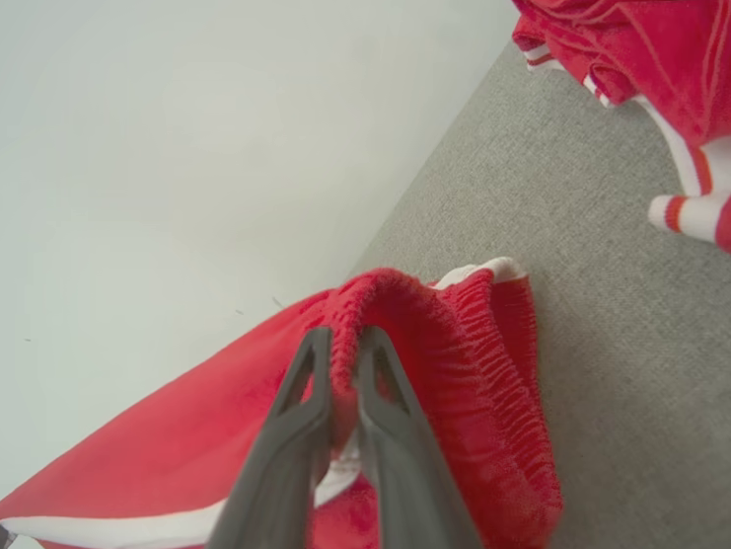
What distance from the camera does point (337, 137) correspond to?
0.446 m

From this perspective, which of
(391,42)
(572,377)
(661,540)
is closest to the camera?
(661,540)

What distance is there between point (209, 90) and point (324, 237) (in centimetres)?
16.3

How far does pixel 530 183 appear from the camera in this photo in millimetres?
255

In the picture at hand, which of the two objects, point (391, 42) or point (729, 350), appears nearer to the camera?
point (729, 350)

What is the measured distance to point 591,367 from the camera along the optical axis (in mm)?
161

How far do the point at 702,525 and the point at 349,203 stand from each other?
401 mm

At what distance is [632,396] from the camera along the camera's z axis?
141 millimetres

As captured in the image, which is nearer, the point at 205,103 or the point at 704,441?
the point at 704,441

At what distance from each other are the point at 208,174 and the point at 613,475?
1.382 ft

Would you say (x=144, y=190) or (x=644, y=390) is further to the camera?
(x=144, y=190)

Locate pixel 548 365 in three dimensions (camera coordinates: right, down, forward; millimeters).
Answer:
(69, 35, 181)

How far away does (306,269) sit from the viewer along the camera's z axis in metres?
0.511

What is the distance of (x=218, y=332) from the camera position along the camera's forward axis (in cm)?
54.2

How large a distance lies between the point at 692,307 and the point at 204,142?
0.412 m

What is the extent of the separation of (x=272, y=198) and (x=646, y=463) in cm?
40.4

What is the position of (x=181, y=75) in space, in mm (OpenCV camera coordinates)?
(-155, -166, 421)

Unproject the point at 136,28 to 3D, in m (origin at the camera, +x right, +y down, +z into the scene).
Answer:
(-0.183, -0.196, 0.402)

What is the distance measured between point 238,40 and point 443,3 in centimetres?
16.4

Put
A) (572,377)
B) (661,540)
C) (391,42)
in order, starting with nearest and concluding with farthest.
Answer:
(661,540), (572,377), (391,42)

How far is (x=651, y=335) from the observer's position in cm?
14.6

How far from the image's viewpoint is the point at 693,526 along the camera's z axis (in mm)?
110

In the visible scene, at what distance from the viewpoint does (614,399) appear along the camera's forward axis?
147mm
